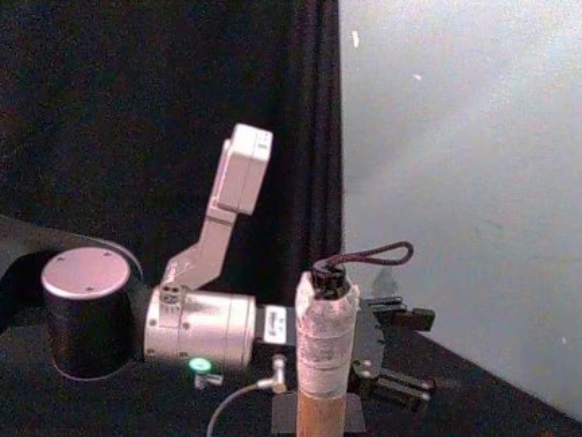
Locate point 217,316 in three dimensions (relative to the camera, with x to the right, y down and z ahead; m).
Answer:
(-0.052, 0.069, 0.374)

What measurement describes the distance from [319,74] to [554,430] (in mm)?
687

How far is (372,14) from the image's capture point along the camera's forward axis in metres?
0.888

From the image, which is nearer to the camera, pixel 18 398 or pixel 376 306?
pixel 376 306

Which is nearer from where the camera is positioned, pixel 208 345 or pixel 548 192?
pixel 208 345

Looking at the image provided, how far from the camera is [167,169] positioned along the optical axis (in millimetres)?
882

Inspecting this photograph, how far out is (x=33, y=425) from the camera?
1.587 feet

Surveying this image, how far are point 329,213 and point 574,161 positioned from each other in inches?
19.26

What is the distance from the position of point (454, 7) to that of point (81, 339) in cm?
62.2

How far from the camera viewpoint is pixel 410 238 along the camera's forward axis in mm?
812

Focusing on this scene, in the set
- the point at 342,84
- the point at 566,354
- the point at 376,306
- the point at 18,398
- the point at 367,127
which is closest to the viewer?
the point at 376,306

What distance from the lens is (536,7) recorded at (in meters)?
0.596

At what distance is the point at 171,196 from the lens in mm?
890

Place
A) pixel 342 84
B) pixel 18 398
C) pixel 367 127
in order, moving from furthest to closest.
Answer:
pixel 342 84
pixel 367 127
pixel 18 398

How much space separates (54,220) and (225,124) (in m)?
0.320

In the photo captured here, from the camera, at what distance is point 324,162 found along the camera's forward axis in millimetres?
980

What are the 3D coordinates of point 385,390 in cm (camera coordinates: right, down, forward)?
(6.5, 11.9, 36.1)

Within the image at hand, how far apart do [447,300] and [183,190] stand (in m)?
0.461

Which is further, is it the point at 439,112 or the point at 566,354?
the point at 439,112

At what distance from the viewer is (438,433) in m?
0.508

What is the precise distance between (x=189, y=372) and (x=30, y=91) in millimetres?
572

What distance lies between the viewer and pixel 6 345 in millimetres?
650

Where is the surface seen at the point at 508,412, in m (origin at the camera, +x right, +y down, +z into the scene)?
(0.233, 0.207, 0.556)
